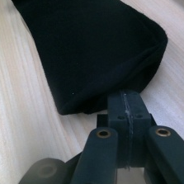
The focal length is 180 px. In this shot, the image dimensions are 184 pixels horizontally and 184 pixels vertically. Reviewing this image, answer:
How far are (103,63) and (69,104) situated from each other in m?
0.038

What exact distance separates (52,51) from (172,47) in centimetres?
9.0

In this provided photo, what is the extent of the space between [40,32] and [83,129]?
0.094 meters

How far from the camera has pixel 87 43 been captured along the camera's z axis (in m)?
0.134

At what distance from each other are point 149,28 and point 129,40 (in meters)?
0.015

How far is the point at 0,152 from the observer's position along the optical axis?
0.117m

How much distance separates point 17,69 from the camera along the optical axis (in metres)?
0.150

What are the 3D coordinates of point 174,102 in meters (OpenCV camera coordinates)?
(0.052, 0.007, 0.110)

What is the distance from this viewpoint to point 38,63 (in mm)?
147

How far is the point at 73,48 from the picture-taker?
0.134 metres

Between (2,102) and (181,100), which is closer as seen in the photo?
(181,100)

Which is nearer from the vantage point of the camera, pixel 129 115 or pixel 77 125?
pixel 129 115

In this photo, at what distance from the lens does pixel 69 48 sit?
13.5cm

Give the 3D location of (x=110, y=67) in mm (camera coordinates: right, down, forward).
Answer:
(12, -16, 115)

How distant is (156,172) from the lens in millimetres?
59

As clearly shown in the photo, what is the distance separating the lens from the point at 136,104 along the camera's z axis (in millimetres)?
76

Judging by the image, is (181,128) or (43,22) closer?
(181,128)

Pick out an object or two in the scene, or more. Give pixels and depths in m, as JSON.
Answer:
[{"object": "black sock", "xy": [92, 48], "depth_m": 0.129}]
